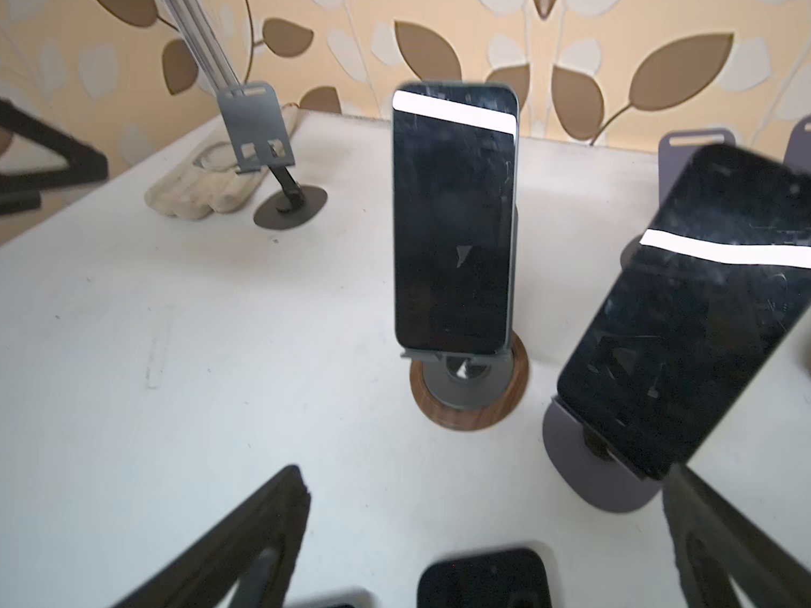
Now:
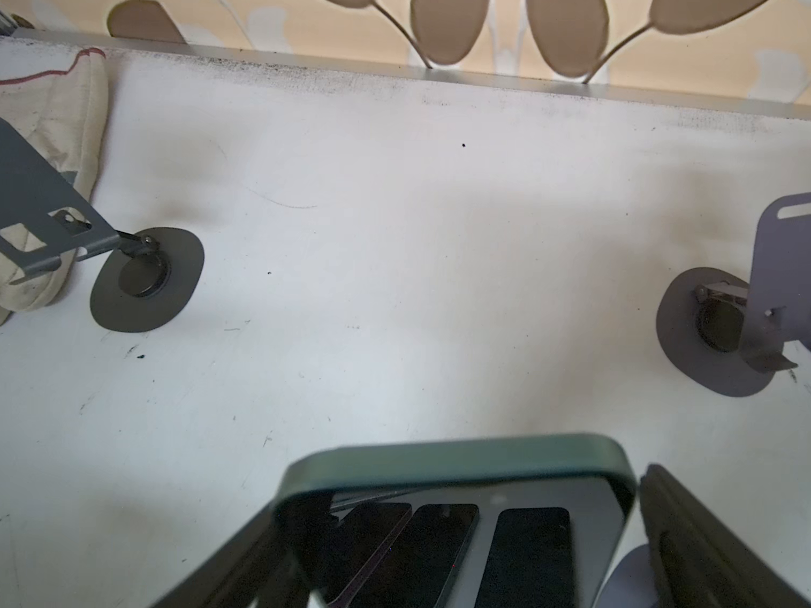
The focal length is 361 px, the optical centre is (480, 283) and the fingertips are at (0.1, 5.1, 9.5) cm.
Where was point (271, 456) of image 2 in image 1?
[342, 296]
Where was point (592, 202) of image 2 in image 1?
[584, 195]
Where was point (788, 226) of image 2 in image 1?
[676, 149]
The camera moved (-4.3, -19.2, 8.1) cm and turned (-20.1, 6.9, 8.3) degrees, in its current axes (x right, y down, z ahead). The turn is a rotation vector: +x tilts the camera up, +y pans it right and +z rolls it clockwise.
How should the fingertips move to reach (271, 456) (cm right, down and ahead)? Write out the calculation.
In image 1: (342, 296)
Lens distortion: small
Without the rotation = (342, 296) rotated by (20.1, -6.9, -8.3) degrees = (276, 189)
Parallax in y = 189 − 456 = -267 px
Pixels from centre = 189 − 283 = -94 px
Depth = (focal length × move down − pixels from centre × move ahead) / parallax = (361 × (-19.2) − (-94) × 8.1) / (-267) = (-6931.2 − (-761.4)) / (-267) = -6169.8 / (-267) = 23.1 cm
Right of the camera ≈ -13.4 cm
Down from the camera ≈ 10.3 cm
From the fingertips = (right, down, depth) − fingertips = (-13.4, 10.3, 23.1) − (0.1, 5.1, 9.5) = (-13.5, 5.2, 13.6) cm
Between the fingers? no
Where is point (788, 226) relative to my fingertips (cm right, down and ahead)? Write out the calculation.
In image 1: (676, 149)
Lens distortion: small
Without the rotation = (676, 149) rotated by (20.1, -6.9, -8.3) degrees = (627, -41)
Parallax in y = -41 − 226 = -267 px
Pixels from centre = -41 − 283 = -324 px
Depth = (focal length × move down − pixels from centre × move ahead) / parallax = (361 × (-19.2) − (-324) × 8.1) / (-267) = (-6931.2 − (-2624.4)) / (-267) = -4306.8 / (-267) = 16.1 cm
Right of the camera = (x − centre x) × depth / focal length = (788 − 480) × 16.1 / 361 = 13.7 cm
Down from the camera = (y − centre y) × depth / focal length = (226 − 283) × 16.1 / 361 = -2.5 cm
From the fingertips = (right, down, depth) − fingertips = (13.7, -2.5, 16.1) − (0.1, 5.1, 9.5) = (13.6, -7.6, 6.6) cm
Between the fingers? no
